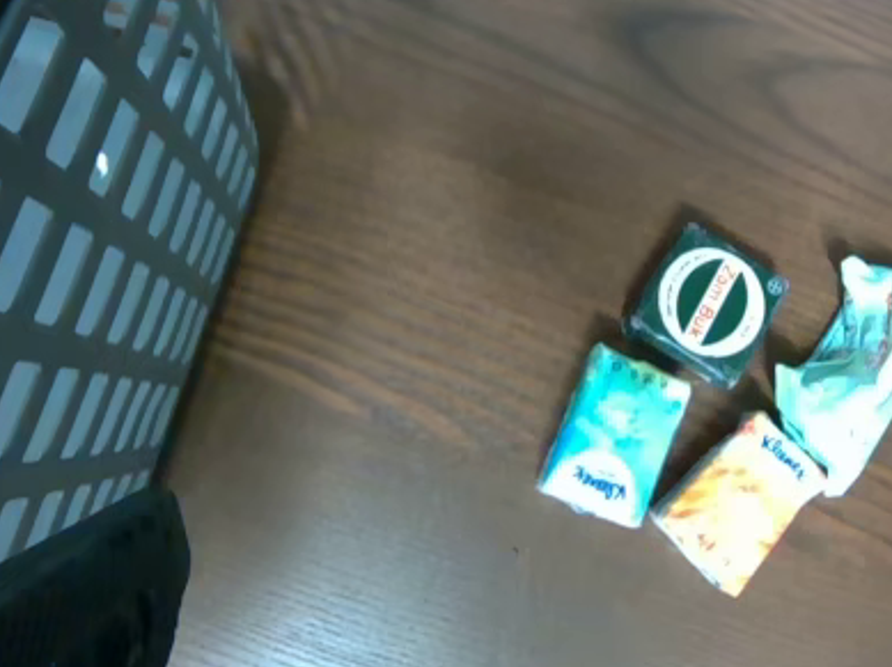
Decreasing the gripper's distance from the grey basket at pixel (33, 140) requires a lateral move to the left.
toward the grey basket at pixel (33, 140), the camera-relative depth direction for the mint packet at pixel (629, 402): closer
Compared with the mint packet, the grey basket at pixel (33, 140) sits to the left in the photo.
